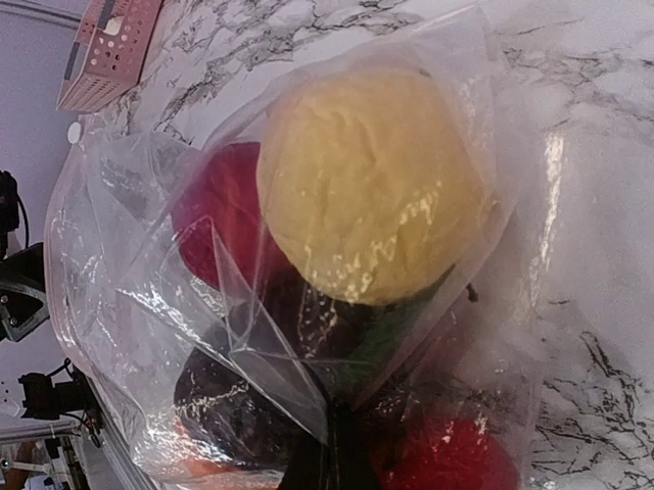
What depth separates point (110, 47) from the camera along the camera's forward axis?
0.346m

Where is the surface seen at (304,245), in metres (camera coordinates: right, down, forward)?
(-0.004, 0.001, 0.104)

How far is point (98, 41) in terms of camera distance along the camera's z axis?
32.8 centimetres

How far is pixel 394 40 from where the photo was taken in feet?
0.509

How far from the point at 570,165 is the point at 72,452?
5.445ft

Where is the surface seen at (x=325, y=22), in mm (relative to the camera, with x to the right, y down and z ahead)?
(4, -134, 186)

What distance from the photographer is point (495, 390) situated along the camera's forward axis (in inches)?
4.77

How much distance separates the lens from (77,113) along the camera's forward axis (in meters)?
0.629

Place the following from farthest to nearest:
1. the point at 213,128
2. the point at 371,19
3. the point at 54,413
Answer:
1. the point at 54,413
2. the point at 213,128
3. the point at 371,19

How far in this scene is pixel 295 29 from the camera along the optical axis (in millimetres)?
203

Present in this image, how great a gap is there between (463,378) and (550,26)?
154 millimetres

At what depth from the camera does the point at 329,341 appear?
0.347 feet

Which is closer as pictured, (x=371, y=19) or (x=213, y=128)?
(x=371, y=19)

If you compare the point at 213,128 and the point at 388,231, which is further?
the point at 213,128

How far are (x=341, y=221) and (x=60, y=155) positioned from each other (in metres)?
0.802

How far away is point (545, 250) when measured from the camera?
4.43 inches

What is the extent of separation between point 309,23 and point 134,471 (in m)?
0.592

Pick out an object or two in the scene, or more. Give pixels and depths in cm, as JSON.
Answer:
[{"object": "yellow toy", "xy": [373, 184], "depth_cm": 9.7}]
